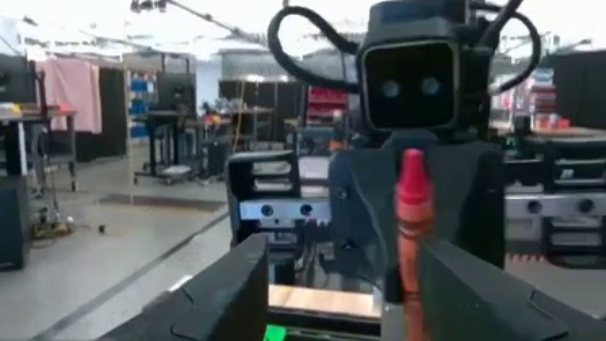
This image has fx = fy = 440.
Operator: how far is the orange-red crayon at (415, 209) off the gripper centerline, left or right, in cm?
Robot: right: 2.5 cm
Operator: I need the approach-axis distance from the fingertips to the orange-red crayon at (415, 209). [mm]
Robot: 35 mm
